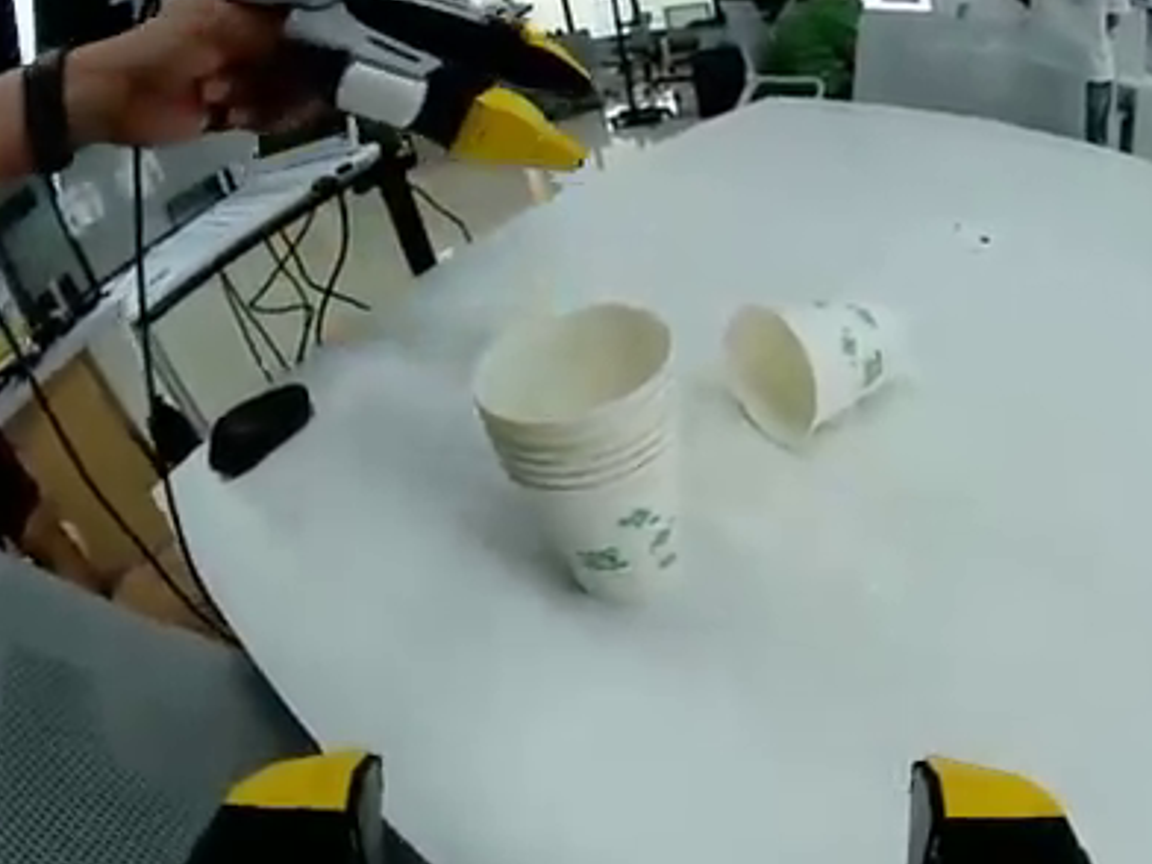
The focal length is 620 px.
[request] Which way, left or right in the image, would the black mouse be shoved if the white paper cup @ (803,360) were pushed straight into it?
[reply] left
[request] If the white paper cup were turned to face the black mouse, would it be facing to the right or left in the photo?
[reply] left
